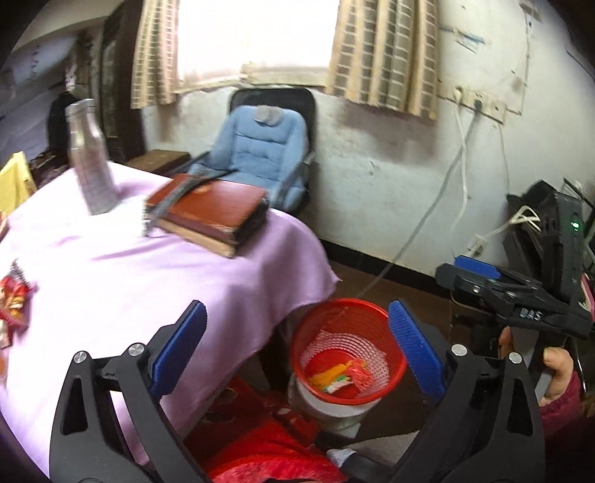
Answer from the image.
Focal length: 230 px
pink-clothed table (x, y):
130,268
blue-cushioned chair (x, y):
260,149
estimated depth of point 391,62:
0.525 m.
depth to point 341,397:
0.394 m.
